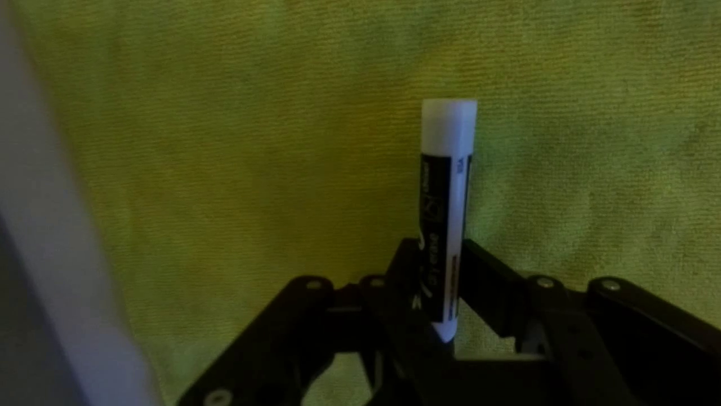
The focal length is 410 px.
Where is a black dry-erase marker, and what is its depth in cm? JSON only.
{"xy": [444, 214], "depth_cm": 14.7}
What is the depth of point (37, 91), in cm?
18.5
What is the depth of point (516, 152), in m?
0.154
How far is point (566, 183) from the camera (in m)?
0.155
